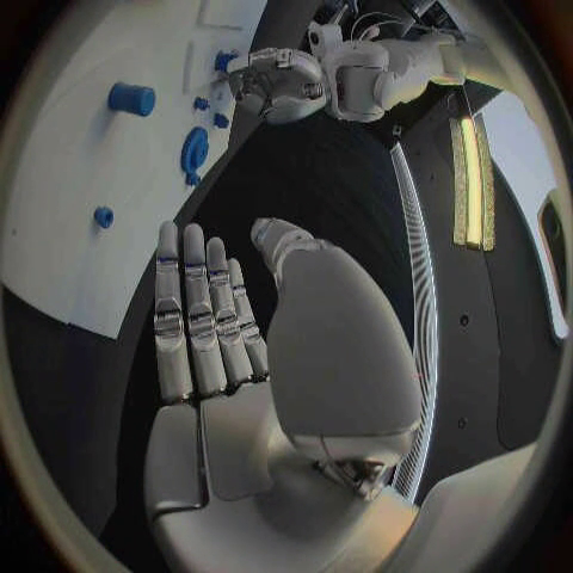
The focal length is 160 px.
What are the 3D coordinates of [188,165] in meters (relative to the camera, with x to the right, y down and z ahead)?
(-0.141, -0.145, 0.191)

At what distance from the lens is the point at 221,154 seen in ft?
1.049

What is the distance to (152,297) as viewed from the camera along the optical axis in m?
0.257

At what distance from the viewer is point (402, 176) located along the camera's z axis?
1.785 metres

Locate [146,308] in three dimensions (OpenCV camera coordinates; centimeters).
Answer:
(-26.2, 3.4, 24.5)

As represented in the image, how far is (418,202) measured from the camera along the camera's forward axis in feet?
4.833

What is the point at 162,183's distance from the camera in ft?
0.546

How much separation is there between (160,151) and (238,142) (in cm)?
34.6

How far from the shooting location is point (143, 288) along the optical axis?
0.713 feet

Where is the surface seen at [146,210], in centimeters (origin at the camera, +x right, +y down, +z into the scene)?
(-17.4, -7.8, 15.4)

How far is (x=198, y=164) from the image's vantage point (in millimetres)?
207

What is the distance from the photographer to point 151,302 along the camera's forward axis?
0.255 meters

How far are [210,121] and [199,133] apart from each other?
51 millimetres

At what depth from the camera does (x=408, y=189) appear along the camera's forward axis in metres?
1.639
